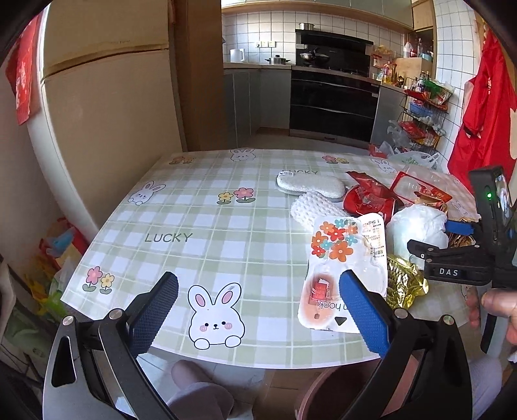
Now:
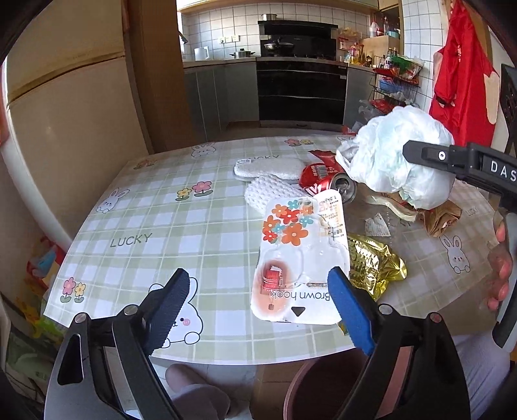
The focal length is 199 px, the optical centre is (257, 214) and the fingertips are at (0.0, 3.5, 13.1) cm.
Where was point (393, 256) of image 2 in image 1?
[418, 274]
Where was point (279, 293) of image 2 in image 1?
[325, 304]
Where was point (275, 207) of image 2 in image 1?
[323, 224]
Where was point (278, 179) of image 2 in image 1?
[324, 198]
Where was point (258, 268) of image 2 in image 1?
[307, 280]
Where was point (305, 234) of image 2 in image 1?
[350, 252]
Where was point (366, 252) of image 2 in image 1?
[397, 270]
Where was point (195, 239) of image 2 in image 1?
[238, 245]
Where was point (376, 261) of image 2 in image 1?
[405, 279]
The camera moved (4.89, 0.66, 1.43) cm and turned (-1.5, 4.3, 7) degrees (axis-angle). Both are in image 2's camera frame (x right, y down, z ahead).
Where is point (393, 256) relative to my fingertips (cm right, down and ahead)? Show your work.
In image 1: (418, 274)
Lens distortion: too large to triangulate
Depth ≈ 20.1 cm
Right of the camera ≈ 17.0 cm
Down from the camera ≈ 5.2 cm
Offset = (right, down, depth) - fingertips = (17.0, 5.2, 20.1) - (0.0, 3.5, 13.1) = (17.0, 1.7, 7.0) cm
Is that point where the fingertips would close? no
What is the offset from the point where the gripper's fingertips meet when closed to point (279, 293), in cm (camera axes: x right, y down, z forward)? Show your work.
In image 1: (325, 304)
Lens distortion: too large to triangulate
Depth ≈ 20.6 cm
Right of the camera ≈ 2.4 cm
Down from the camera ≈ 8.7 cm
Offset = (right, down, depth) - fingertips = (2.4, 8.7, 20.6) - (0.0, 3.5, 13.1) = (2.4, 5.2, 7.5) cm
Is that point where the fingertips would close? no
